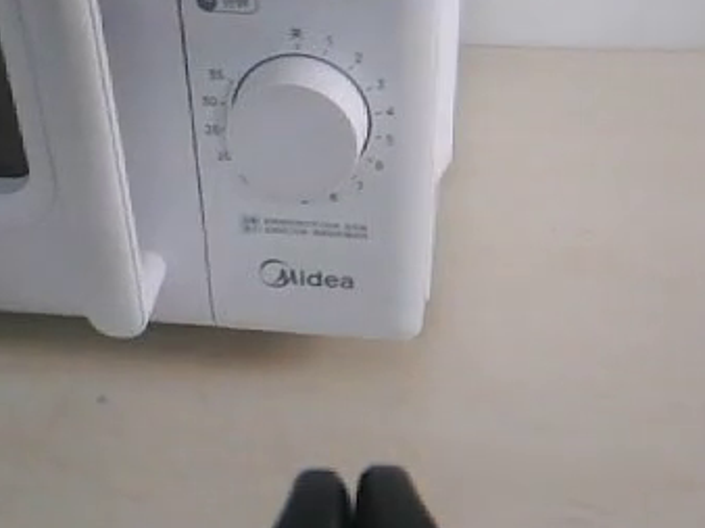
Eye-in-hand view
<question>Please report the distance between the lens and point x=299, y=301. Measure in cm.</question>
<answer>37.7</answer>
<question>Depth reading at point x=149, y=314 (cm)?</question>
<answer>36.2</answer>
<question>Need depth of point x=341, y=165 from the camera. Measure in cm.</question>
<answer>33.1</answer>
